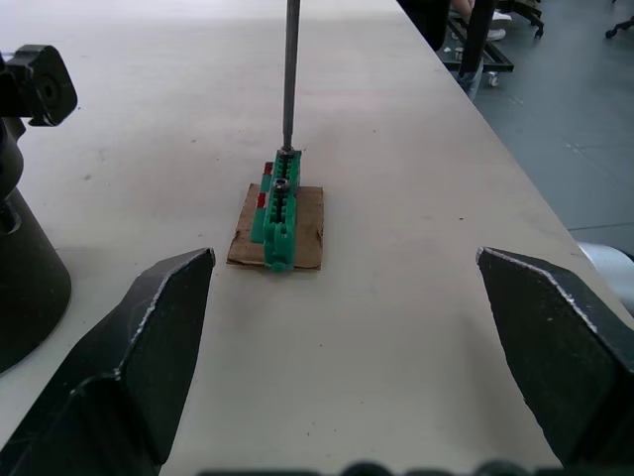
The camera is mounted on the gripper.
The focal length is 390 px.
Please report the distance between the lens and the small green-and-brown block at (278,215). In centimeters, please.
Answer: 12.4 centimeters
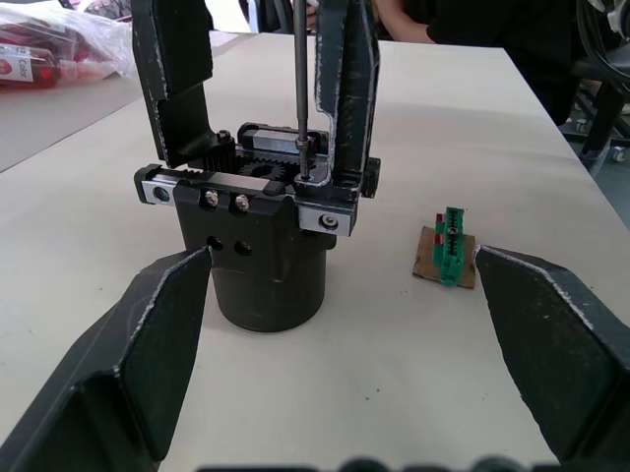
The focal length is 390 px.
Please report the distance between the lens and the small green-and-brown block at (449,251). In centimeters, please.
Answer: 18.3 centimeters
